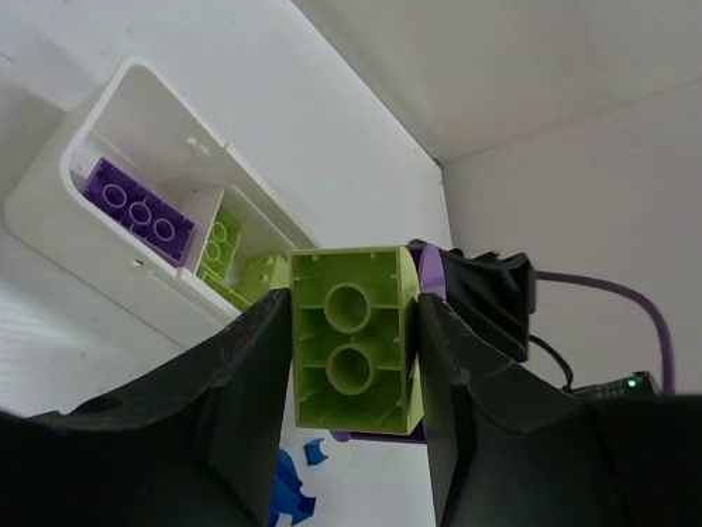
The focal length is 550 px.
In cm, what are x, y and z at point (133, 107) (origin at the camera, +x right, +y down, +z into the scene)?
(-11.9, -8.5, 30.4)

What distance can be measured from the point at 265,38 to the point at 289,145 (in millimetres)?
108

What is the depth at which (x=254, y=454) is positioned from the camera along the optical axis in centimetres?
10.0

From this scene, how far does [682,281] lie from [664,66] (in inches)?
12.37

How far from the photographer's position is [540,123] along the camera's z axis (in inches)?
34.69

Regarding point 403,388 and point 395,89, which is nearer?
point 403,388

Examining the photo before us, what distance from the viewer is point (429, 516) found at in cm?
57.4

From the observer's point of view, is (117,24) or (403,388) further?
(117,24)

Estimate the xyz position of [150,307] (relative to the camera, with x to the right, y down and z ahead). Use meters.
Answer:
(-0.107, 0.024, 0.303)

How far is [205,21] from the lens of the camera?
44.4 cm

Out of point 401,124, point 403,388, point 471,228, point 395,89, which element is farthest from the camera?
point 471,228

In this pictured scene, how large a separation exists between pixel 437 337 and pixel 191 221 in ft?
0.82

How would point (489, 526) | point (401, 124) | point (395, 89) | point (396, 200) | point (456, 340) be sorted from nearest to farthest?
point (489, 526), point (456, 340), point (396, 200), point (395, 89), point (401, 124)

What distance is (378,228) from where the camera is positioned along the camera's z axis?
0.64 m

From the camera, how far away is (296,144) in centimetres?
52.7

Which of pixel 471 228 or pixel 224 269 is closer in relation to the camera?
pixel 224 269

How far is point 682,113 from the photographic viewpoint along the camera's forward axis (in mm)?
795

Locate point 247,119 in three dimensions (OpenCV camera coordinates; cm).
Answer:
(-8.6, -12.1, 46.3)

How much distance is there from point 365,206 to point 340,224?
0.08 m

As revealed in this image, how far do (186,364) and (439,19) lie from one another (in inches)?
26.21

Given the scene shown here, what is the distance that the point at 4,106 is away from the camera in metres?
0.28

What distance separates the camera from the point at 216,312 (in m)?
0.29

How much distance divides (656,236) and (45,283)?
77.1 centimetres
